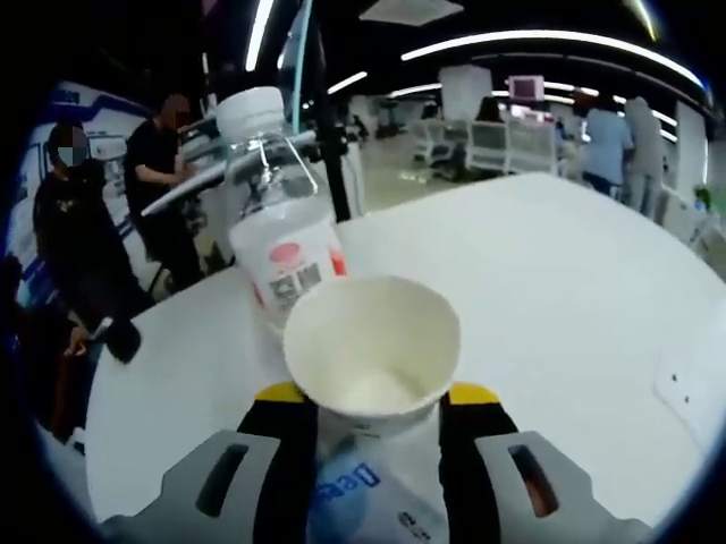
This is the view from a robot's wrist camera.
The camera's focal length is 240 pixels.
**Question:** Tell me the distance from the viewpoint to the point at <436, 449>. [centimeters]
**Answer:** Close to 11 centimeters.

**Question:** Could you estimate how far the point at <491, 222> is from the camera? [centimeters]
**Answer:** Maybe 33 centimeters.

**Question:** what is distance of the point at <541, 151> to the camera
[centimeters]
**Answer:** The camera is 149 centimeters from the point at <541, 151>.

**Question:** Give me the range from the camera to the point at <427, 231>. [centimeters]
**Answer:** It's roughly 32 centimeters from the lens.

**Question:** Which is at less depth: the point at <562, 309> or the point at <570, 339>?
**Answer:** The closer one is the point at <570, 339>.

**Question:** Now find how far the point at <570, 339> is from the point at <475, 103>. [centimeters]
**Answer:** 479 centimeters or so.

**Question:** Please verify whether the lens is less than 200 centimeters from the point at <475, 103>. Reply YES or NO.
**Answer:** NO.

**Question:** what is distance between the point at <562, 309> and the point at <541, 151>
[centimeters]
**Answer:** approx 212 centimeters

